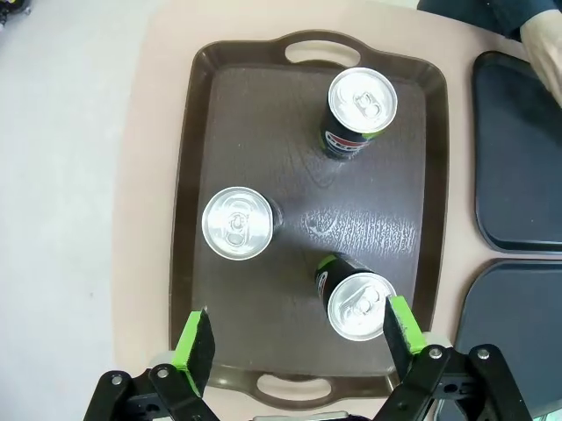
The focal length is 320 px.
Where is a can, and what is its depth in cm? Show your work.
Pixel: (354, 293)
Edges: (333, 327), (368, 269)
Size in pixels = sqrt((368 - 333)^2 + (327 - 269)^2) = 68 px
Real size ≈ 4.9 cm
Depth = focal length * real size / size in pixels = 320 * 4.9 / 68 = 23.1 cm
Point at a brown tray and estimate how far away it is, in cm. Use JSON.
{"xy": [256, 104], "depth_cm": 33.1}
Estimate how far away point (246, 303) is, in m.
0.342
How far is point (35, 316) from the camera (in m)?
0.356
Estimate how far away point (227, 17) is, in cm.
32.7
